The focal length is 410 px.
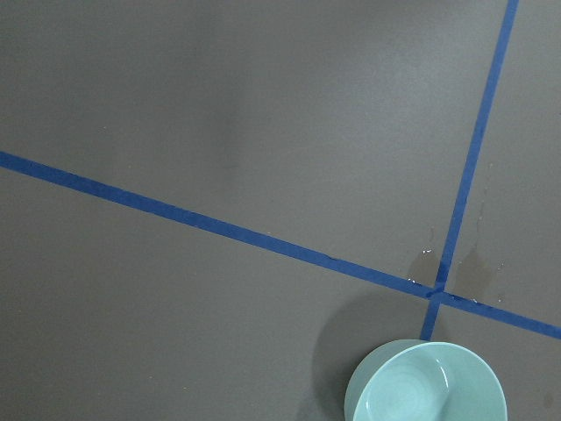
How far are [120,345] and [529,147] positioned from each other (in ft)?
1.198

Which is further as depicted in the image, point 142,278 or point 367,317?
point 367,317

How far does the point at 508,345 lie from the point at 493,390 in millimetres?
66

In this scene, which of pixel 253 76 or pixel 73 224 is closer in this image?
pixel 73 224

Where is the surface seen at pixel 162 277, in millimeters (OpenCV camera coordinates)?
(-85, 47, 292)

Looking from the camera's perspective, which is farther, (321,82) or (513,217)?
(513,217)

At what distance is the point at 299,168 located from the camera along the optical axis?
1.019 ft

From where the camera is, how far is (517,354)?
34.7 cm

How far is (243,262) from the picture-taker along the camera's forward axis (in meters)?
0.303

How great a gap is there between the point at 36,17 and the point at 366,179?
0.261m

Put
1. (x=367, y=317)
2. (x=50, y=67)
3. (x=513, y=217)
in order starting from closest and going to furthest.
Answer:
(x=50, y=67)
(x=367, y=317)
(x=513, y=217)

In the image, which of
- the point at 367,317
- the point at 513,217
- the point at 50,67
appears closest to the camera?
the point at 50,67

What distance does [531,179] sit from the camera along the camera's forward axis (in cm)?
34.9

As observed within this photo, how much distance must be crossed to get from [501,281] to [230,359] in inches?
9.22

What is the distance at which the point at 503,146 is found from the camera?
0.344 m

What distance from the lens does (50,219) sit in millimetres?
277

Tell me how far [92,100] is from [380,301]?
261 millimetres

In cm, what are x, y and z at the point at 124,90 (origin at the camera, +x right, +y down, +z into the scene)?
(-10.9, -8.5, 28.6)

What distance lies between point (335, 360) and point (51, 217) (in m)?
0.231

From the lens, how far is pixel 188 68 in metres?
0.294

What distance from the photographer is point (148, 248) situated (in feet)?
0.951

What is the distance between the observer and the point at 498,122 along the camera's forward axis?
1.127 feet

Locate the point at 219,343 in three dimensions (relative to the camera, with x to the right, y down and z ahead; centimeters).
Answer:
(-4.5, 9.7, 30.0)
